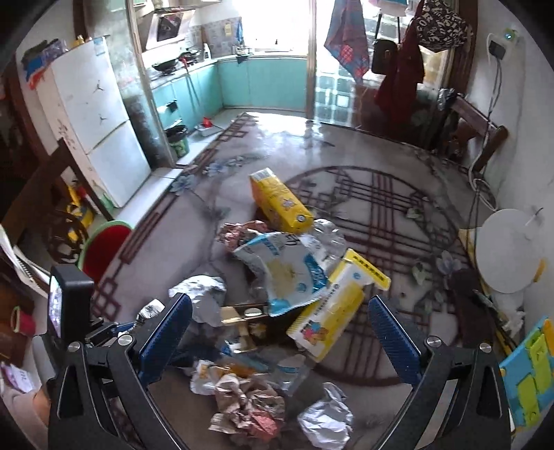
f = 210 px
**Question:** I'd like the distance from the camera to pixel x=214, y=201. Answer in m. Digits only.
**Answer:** 0.398

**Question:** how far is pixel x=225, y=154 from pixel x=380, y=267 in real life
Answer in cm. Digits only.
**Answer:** 43.0

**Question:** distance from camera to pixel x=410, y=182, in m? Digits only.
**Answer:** 0.424

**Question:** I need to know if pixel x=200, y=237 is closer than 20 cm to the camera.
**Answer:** no

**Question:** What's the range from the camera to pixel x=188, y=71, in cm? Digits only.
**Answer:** 158.7

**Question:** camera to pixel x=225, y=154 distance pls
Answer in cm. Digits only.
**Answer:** 49.7

